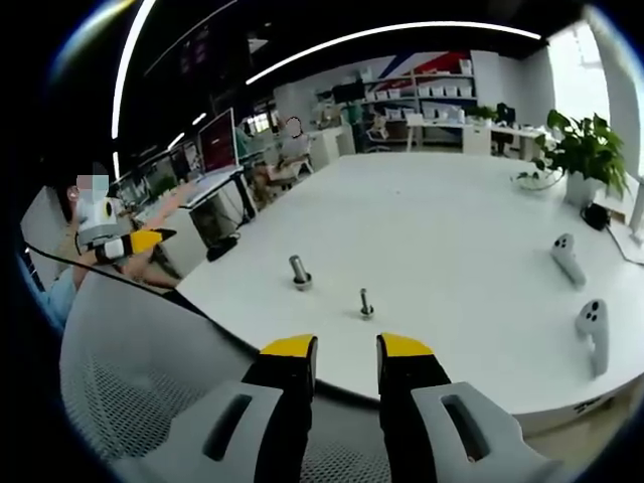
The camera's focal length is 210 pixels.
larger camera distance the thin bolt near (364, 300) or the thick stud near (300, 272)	thick stud
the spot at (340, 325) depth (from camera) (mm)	311
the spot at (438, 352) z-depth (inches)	9
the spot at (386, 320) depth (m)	0.30
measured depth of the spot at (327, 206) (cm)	69
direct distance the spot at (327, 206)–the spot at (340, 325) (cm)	45
